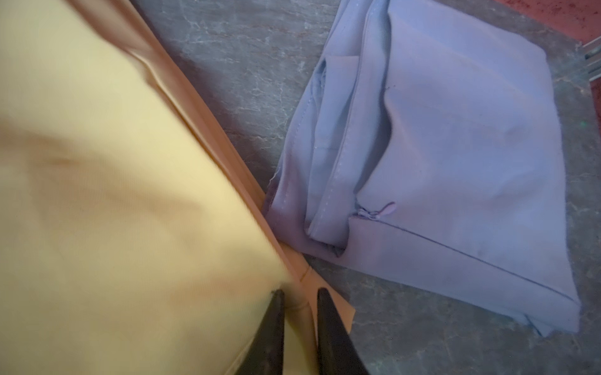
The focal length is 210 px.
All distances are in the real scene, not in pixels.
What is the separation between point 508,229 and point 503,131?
6.1cm

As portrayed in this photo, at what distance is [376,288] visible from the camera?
0.144 metres

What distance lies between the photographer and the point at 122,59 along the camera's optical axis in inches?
3.97

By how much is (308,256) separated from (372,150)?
73 mm

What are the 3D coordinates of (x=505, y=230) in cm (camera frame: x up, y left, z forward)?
(-2.4, -12.3, 12.9)

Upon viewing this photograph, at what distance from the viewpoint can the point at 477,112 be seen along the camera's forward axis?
14.3cm

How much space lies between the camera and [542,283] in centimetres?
12.6

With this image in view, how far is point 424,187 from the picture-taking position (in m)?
0.127

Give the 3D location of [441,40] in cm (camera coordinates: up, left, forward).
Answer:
(9.9, -10.2, 15.2)

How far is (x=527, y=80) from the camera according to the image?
0.552ft

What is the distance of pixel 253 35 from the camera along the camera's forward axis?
0.541 feet

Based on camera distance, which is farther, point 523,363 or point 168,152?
point 523,363

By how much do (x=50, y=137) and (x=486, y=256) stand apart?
22.8 cm

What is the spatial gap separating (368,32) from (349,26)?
4.2 cm

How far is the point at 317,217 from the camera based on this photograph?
12.0 cm

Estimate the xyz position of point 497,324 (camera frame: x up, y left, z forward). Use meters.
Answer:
(-0.094, -0.145, 0.160)

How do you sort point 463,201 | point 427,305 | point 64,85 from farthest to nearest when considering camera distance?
point 427,305, point 463,201, point 64,85

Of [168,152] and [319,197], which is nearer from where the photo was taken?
[168,152]

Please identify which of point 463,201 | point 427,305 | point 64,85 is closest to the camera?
point 64,85

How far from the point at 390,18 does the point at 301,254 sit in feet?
0.524

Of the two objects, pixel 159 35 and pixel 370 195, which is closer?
pixel 370 195

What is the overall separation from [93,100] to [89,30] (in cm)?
3.5

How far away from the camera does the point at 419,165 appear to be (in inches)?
4.99
